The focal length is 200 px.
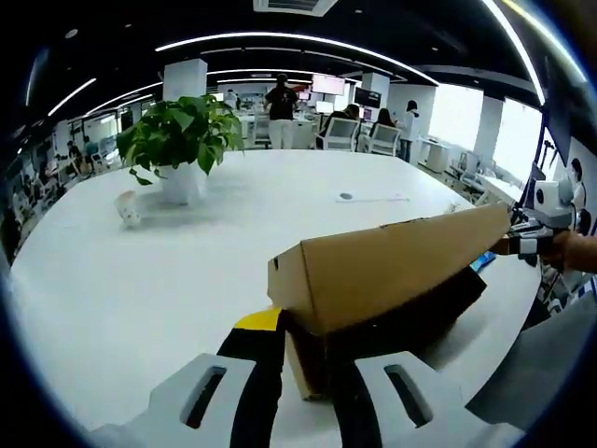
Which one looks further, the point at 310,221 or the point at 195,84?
the point at 195,84

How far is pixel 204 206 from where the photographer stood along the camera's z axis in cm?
47.9

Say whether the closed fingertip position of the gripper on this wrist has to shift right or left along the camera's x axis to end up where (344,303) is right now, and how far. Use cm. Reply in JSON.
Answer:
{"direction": "right", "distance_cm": 1.8}

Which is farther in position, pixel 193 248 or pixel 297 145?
pixel 297 145

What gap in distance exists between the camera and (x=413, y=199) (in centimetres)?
63.2

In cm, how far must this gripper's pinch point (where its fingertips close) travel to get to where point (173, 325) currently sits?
22.8

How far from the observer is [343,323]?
0.067 metres

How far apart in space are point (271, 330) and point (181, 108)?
0.447 metres

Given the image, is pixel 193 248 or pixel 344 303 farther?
pixel 193 248

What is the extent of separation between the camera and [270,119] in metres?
2.583

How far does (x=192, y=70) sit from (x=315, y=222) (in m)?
5.561

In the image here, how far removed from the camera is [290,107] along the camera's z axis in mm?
2501

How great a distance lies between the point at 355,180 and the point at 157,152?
0.646 metres

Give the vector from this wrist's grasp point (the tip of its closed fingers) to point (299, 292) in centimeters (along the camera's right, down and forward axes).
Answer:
(0.0, -1.9, -4.1)

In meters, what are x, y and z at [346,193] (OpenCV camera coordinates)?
(0.128, -0.090, 0.605)

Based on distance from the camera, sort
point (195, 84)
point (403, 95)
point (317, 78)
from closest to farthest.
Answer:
point (317, 78), point (195, 84), point (403, 95)

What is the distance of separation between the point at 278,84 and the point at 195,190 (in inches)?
105.19

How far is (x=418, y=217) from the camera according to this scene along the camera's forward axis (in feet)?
1.719

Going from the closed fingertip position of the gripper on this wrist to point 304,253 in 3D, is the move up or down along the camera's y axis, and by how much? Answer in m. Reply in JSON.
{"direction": "up", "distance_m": 0.038}

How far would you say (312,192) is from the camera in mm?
590

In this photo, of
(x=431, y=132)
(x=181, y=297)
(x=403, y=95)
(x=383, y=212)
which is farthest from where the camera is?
(x=403, y=95)

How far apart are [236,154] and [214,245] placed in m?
0.699

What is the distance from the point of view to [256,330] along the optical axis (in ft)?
0.265

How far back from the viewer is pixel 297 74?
530.2 centimetres

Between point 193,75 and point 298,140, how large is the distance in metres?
3.670

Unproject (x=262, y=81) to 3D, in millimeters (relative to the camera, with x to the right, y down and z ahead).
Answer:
(-1452, -4755, 5324)

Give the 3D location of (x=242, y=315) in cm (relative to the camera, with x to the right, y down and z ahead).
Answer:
(-8.8, 13.1, 24.8)
